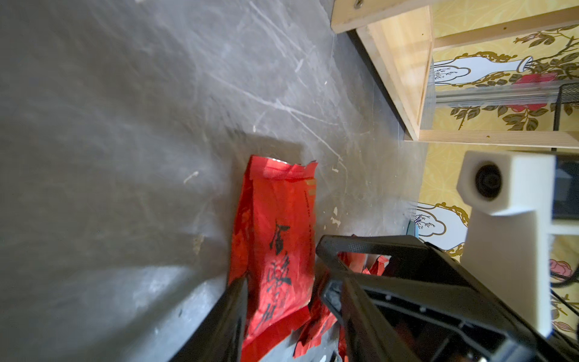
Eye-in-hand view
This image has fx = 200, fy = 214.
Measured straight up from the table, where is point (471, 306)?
It's 100 mm up.
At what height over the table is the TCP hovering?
The drop is 34 mm.
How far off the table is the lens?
It's 86 mm up.
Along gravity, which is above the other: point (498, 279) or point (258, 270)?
Point (498, 279) is higher.
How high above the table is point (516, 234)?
It's 115 mm up.
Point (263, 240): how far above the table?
Its height is 17 mm.
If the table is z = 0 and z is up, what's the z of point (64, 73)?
It's 0 mm up.
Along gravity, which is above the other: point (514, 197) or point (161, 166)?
It's point (514, 197).
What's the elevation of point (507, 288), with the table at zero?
It's 116 mm up.
